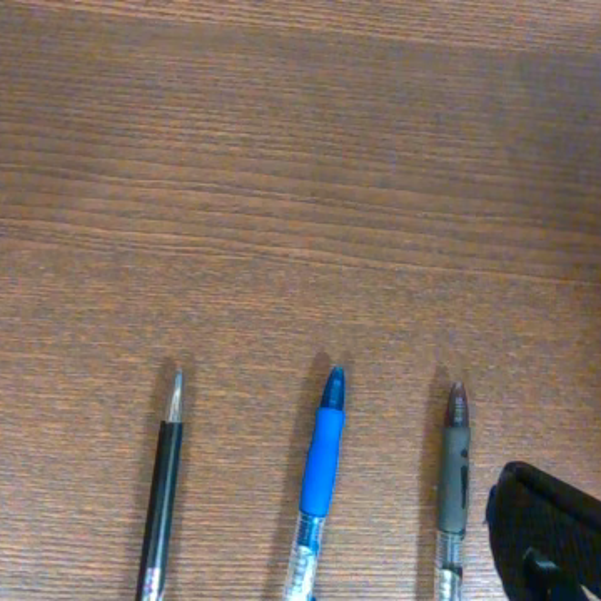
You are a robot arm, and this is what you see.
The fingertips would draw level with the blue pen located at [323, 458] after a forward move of 0.090 meters.
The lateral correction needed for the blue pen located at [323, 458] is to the right.
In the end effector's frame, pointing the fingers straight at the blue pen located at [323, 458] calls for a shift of 0.034 meters to the right and 0.074 meters down.
